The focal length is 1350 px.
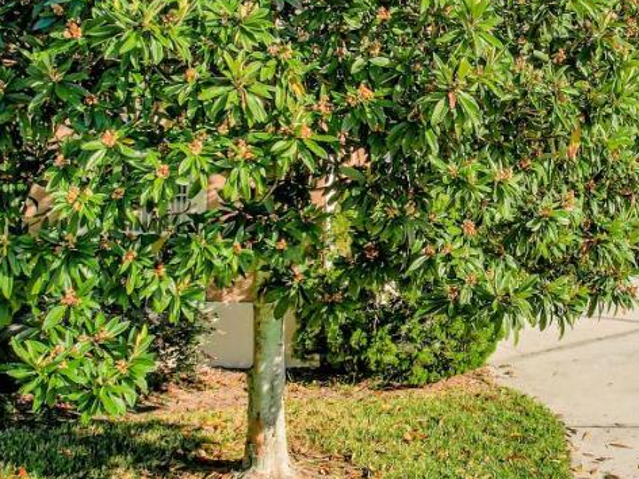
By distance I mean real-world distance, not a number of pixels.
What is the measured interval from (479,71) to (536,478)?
12.4ft

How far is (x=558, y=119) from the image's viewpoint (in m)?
6.60

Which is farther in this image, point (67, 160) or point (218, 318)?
point (218, 318)

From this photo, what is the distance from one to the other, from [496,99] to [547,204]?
72 centimetres

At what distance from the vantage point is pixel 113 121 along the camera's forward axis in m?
5.90

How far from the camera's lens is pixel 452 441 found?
31.4 feet

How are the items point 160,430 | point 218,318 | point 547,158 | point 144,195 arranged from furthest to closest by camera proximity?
point 218,318
point 160,430
point 547,158
point 144,195

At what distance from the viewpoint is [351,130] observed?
20.6 feet

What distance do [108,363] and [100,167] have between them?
0.95m

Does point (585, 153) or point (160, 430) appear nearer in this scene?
point (585, 153)

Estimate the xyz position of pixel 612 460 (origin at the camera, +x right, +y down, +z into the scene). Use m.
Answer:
(2.05, 1.55, 9.28)

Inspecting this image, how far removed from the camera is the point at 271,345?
850 centimetres

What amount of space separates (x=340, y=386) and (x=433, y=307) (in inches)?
176

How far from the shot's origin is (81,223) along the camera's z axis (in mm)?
5726

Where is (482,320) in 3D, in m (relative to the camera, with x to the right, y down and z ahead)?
(0.82, 0.41, 6.78)

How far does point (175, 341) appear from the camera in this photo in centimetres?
1111

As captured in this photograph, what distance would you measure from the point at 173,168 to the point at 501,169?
5.53 ft

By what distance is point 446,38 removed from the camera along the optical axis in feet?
19.5

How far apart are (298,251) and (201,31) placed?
122cm

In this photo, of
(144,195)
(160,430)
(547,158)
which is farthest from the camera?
(160,430)

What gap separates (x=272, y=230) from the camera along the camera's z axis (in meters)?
6.53

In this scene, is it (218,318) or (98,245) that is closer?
(98,245)

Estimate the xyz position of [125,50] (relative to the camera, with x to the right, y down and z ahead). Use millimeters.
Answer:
(-767, -749, 5553)
